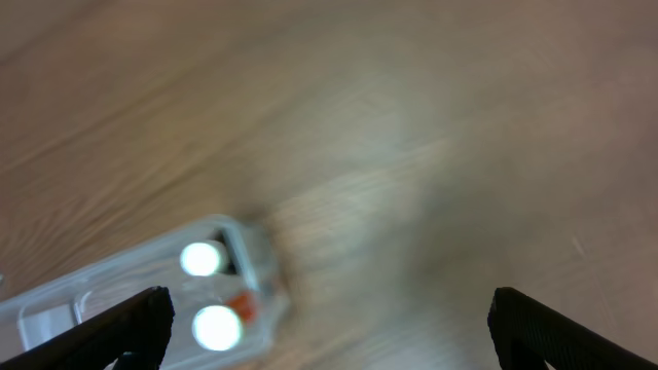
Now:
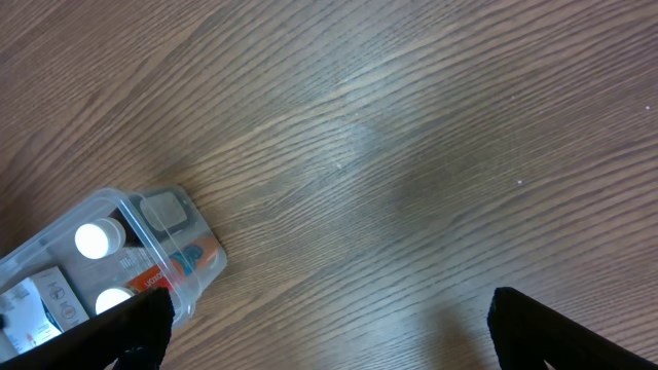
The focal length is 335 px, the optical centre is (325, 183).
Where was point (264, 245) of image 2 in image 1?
[327, 290]
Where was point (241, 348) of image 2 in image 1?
out of view
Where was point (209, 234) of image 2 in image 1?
[278, 276]
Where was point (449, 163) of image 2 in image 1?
[507, 222]
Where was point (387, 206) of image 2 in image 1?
[448, 258]
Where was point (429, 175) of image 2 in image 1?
[488, 231]
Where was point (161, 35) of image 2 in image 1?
[257, 101]
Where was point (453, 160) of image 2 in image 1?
[510, 219]
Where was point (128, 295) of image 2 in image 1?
[228, 314]
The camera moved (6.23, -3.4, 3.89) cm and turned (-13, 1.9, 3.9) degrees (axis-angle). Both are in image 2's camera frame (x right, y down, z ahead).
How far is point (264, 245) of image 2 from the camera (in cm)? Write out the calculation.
In image 1: (327, 290)
Lens distortion: small
Corrected for the turn = (327, 290) rotated by (13, -1.9, -3.9) degrees = (320, 211)
Parallax in x = 320 - 264 = 56 px
Pixels from centre = 320 - 325 = -5 px
Depth = (focal length * move right - pixels from centre * move ahead) / parallax = (335 * 6.23 - (-5) * 3.89) / 56 = (2087.05 - (-19.45)) / 56 = 2106.5 / 56 = 37.6 cm
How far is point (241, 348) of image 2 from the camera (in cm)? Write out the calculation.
In image 1: out of view, so can't triangulate
Depth: about 40.1 cm
